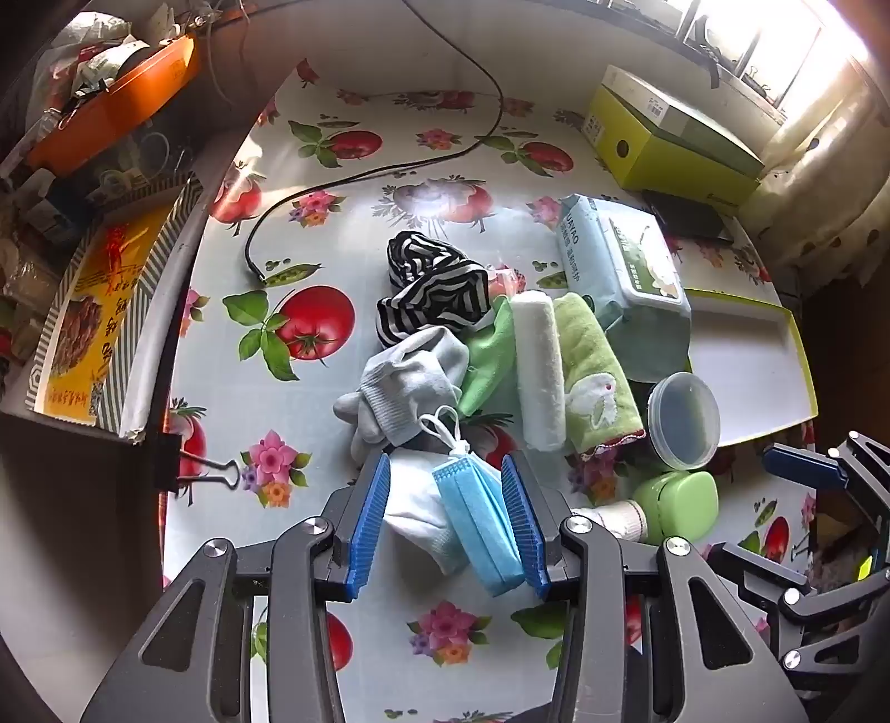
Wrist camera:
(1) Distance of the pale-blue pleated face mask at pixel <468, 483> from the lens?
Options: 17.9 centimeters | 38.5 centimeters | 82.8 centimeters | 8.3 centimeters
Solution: 17.9 centimeters
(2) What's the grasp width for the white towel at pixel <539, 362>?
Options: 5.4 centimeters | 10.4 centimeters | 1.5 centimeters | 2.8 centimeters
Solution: 2.8 centimeters
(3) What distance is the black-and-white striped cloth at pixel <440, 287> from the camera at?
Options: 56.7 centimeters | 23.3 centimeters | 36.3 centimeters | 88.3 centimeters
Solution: 23.3 centimeters
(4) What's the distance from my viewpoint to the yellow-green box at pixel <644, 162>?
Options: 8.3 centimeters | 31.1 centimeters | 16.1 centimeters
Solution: 31.1 centimeters
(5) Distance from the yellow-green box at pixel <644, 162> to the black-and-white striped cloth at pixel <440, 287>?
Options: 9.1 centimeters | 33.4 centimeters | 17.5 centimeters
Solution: 33.4 centimeters
